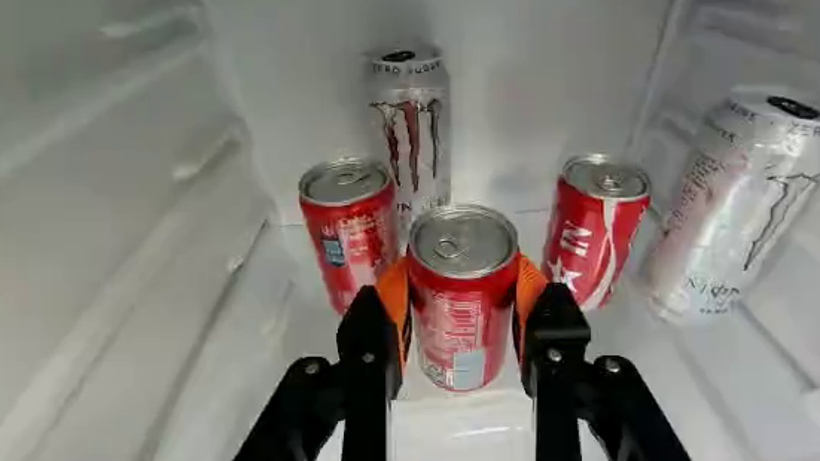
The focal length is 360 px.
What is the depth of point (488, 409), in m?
0.370
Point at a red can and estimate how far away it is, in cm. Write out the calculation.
Position in the image: (347, 197)
Opposite edges: (315, 243), (394, 218)
Size in the image = sqrt((394 - 315)**2 + (243 - 218)**2) = 83 px
Actual size ~ 4.7 cm
Distance = focal length * actual size / size in the image = 360 * 4.7 / 83 = 20.4 cm
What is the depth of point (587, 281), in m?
0.241
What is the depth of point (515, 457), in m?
0.347
